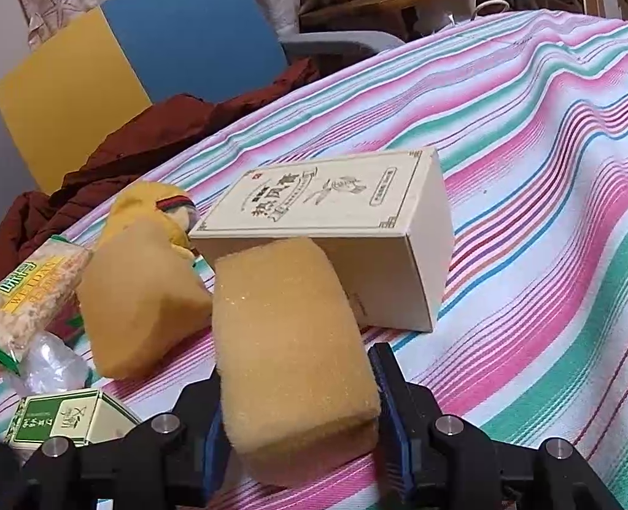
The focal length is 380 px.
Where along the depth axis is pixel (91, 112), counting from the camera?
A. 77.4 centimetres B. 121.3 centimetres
A
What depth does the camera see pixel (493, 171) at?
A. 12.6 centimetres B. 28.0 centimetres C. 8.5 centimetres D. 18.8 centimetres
D
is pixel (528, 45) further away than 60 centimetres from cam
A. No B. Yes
A
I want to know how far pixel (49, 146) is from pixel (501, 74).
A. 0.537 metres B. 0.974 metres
B
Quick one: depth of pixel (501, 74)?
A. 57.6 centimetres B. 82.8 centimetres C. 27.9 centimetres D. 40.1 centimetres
C
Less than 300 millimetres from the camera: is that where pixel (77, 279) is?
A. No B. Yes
B
